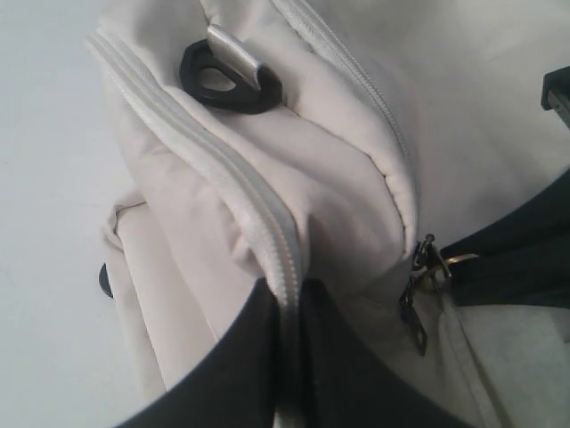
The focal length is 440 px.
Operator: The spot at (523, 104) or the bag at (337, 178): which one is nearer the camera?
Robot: bag at (337, 178)
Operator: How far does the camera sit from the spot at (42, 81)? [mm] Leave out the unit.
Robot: 352
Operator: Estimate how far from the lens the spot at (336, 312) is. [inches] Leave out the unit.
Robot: 3.8
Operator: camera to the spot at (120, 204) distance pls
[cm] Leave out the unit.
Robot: 25.8
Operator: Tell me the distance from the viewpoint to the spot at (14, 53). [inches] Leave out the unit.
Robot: 14.4
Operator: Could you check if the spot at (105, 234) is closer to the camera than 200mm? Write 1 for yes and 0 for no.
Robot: 0
